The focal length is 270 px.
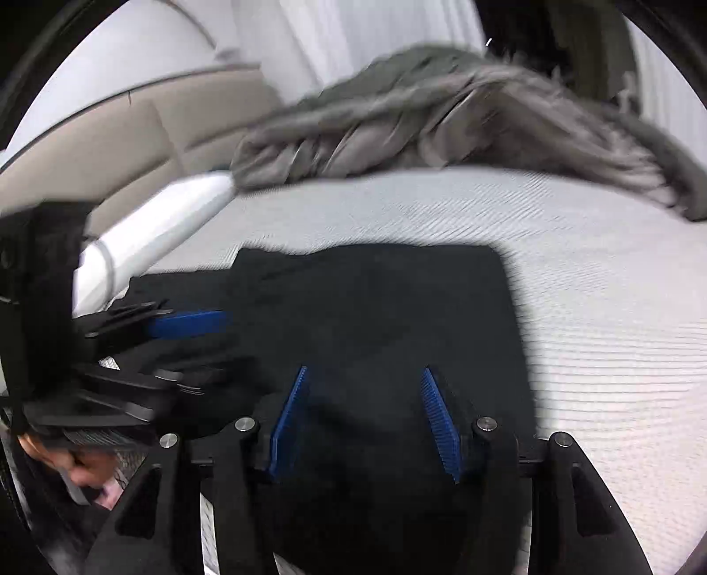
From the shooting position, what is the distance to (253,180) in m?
0.769

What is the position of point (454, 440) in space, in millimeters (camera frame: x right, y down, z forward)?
(28, 42, 72)

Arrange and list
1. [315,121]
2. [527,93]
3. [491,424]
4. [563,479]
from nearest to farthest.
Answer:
[563,479] → [491,424] → [527,93] → [315,121]

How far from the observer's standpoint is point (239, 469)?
55mm

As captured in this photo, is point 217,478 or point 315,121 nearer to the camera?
point 217,478

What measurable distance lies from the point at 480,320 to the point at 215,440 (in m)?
0.190

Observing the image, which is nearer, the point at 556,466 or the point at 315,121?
the point at 556,466

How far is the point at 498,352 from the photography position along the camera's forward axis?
6.77 inches

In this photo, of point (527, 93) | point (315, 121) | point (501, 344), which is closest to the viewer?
point (501, 344)

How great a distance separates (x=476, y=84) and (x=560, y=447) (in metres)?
0.688

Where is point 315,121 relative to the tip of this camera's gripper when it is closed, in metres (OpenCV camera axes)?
(-0.121, -0.506, 0.469)

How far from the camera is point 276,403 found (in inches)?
3.48

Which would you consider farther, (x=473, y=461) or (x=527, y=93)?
(x=527, y=93)

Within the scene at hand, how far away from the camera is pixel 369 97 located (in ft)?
1.799

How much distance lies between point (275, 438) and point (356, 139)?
0.708m

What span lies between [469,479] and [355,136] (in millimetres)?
731

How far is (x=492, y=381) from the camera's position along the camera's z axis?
0.154 meters

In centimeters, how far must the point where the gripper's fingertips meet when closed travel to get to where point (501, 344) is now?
11.1

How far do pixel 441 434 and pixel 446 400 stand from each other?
0.013 m

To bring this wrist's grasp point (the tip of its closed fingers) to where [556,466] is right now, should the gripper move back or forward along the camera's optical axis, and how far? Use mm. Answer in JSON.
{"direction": "back", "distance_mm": 80}

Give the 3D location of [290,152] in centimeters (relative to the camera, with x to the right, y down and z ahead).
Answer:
(-20.4, -42.9, 69.0)

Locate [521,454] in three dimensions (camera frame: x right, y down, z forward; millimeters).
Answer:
(47, 45, 60)

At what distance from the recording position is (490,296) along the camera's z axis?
21.5 cm

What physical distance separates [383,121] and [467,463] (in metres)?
0.718

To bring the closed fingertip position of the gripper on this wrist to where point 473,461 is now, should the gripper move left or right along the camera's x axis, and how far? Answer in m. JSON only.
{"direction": "right", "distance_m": 0.030}

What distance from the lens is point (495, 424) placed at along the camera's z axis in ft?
0.239

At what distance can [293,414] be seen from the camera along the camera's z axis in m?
0.088
